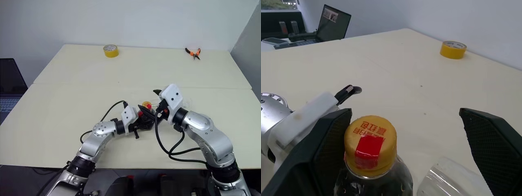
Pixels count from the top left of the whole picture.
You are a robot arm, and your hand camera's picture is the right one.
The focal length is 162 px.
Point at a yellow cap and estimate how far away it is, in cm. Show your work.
Position in the image: (370, 141)
Edge pixels: (370, 115), (370, 177)
Apparent span = 177 - 115 = 62 px
True span ≈ 3.3 cm
Distance = focal length × true span / apparent span = 162 × 3.3 / 62 = 8.6 cm
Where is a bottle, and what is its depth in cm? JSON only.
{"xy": [371, 167], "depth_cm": 8.0}
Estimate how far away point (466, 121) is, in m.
0.095
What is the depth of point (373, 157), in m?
0.077
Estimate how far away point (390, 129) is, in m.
0.089
